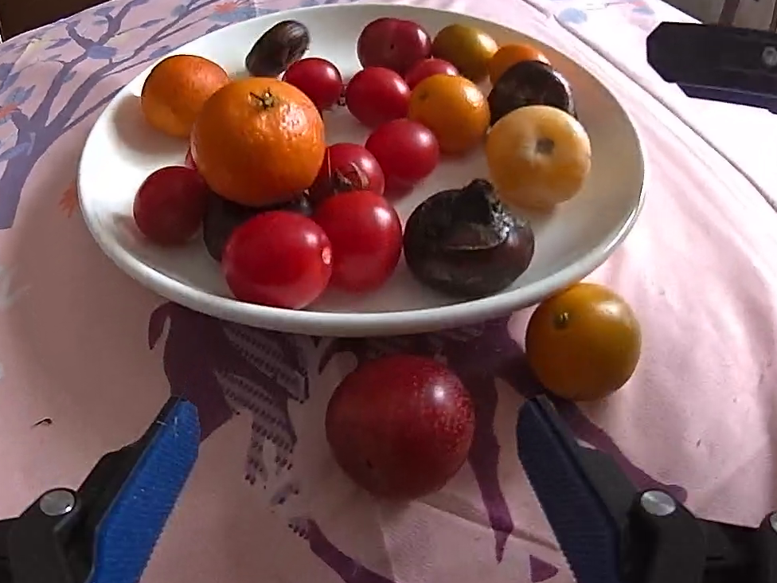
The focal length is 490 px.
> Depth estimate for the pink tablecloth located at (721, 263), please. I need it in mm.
~180 mm
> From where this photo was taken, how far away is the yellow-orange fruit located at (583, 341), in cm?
~12.5 cm
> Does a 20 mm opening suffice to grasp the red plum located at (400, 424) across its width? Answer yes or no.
no
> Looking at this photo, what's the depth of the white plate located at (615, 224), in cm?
~15.3 cm
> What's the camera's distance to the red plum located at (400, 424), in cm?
~11.3 cm
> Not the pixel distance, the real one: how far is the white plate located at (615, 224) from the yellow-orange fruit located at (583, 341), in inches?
~2.1 in
